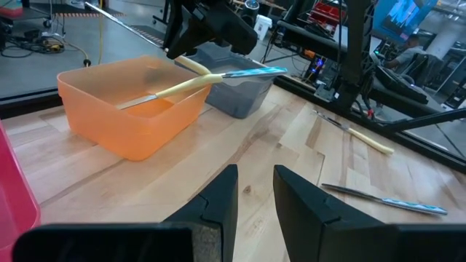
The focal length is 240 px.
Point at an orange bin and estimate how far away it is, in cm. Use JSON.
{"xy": [132, 130], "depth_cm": 25.2}
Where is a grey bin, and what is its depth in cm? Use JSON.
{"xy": [237, 95], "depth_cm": 44.3}
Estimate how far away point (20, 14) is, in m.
2.805
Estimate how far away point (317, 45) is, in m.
1.048
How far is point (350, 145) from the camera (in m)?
0.532
